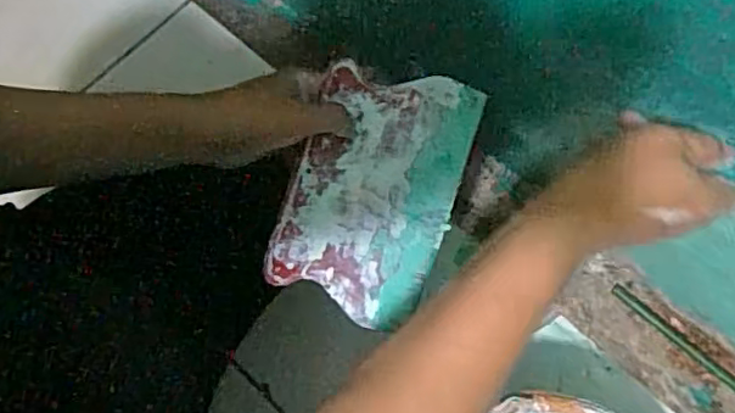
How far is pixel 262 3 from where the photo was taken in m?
0.987

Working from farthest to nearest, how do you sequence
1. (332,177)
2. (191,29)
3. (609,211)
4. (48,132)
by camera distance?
(191,29)
(332,177)
(48,132)
(609,211)

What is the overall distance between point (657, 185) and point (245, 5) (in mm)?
756

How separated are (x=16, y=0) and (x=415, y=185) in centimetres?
85.4

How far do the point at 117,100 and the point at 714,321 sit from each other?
634mm

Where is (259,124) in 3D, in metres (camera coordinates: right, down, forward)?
(-0.078, -0.059, 0.508)

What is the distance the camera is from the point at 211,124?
505mm

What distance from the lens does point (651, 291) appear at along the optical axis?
79.6 cm

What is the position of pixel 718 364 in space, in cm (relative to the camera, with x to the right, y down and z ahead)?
(38.4, 17.3, 77.4)

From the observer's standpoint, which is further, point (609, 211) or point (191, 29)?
point (191, 29)

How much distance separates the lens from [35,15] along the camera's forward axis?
1.084m

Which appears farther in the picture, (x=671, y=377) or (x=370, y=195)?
(x=671, y=377)

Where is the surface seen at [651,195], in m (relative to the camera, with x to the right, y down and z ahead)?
(0.153, -0.006, 0.378)

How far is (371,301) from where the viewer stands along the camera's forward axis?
0.584 m

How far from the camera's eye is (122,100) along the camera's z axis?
19.36 inches

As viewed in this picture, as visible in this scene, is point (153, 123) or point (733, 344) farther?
point (733, 344)

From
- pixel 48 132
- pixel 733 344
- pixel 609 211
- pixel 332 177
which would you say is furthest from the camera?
pixel 733 344

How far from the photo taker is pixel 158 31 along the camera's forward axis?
998 millimetres

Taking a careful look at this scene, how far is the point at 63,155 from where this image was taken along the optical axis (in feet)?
1.638

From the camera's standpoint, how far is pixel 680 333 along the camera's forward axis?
31.11 inches

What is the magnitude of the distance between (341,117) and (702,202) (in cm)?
25.4

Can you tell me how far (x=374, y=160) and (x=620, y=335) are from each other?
16.01 inches

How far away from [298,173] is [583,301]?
428 mm
